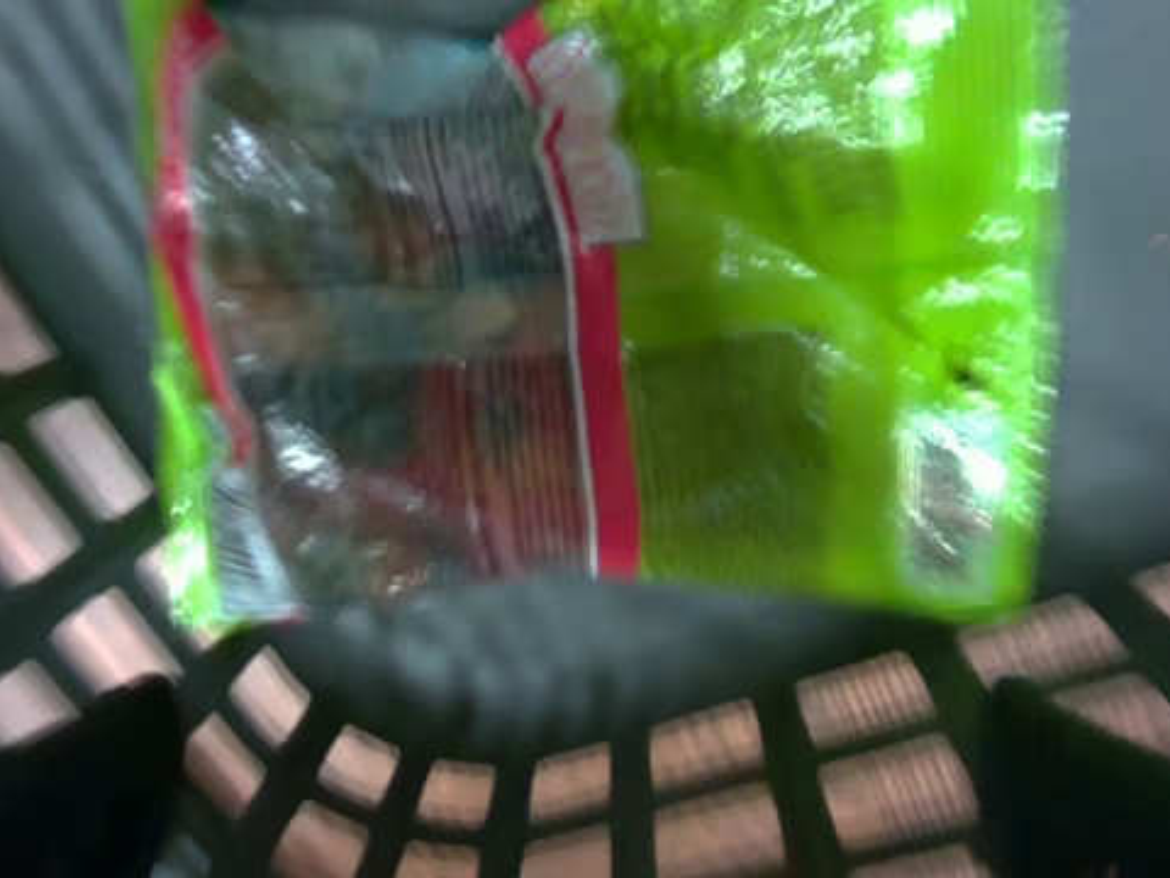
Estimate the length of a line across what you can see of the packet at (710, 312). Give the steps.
Actual span ≈ 16.6 cm
Edge pixels: (159, 312), (1049, 312)
Span in pixels = 1049 - 159 = 890 px
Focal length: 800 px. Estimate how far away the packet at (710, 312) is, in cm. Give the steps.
Distance from the camera = focal length * actual span / span in pixels = 800 * 16.6 / 890 = 14.9 cm
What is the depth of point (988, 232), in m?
0.142
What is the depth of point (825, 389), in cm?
15.3
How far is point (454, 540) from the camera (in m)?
0.158
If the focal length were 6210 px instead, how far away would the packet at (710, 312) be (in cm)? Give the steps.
Distance from the camera = focal length * actual span / span in pixels = 6210 * 16.6 / 890 = 115.8 cm
